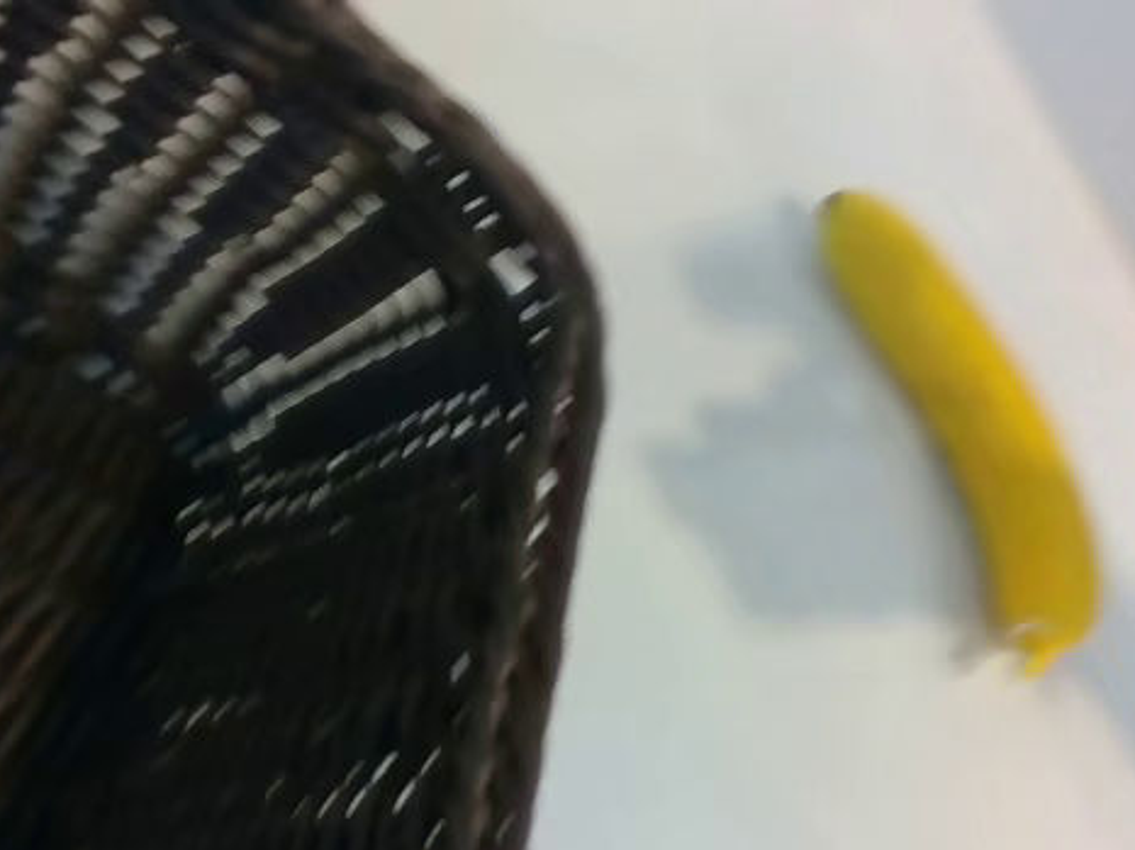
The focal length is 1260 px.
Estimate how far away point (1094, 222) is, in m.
0.624
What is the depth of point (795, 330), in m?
0.444
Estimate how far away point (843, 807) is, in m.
0.385
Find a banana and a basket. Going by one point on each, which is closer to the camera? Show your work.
Banana: at (904, 298), depth ≈ 44.6 cm
Basket: at (152, 347), depth ≈ 28.3 cm
Compare the depths: 28.3 < 44.6
Closer: basket
